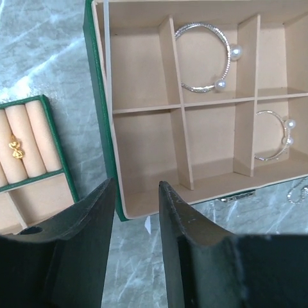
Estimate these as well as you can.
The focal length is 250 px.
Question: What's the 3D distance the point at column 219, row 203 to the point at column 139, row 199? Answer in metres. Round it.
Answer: approx. 0.11 m

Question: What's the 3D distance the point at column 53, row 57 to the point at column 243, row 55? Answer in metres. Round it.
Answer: approx. 0.19 m

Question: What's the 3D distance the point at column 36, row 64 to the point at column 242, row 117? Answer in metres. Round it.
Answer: approx. 0.21 m

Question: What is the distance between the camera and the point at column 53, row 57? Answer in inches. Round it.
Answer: approx. 9 in

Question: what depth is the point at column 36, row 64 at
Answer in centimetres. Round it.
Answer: approx. 22 cm

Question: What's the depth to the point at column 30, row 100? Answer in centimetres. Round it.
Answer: approx. 21 cm

